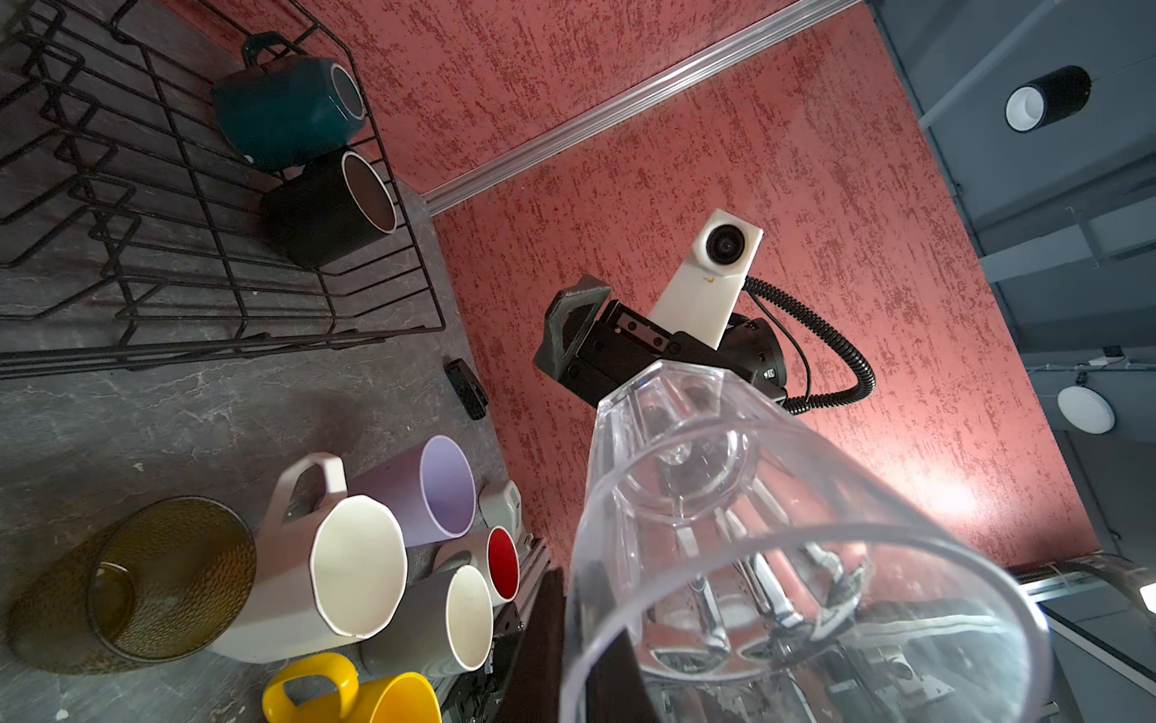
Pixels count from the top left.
[request] Between the teal mug at (288, 106) and the black mug at (326, 212), how far is it?
(A) 47 millimeters
(B) 23 millimeters
(C) 203 millimeters
(D) 98 millimeters
[reply] (D) 98 millimeters
[request] Please, the length of the black mug at (326, 212)?
(A) 231 millimeters
(B) 129 millimeters
(C) 72 millimeters
[reply] (B) 129 millimeters
